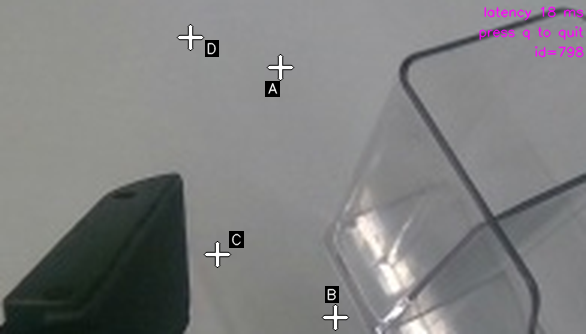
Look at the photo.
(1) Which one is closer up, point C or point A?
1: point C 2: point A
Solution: 1
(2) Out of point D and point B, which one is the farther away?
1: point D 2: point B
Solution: 1
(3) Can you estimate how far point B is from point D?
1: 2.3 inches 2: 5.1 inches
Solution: 2
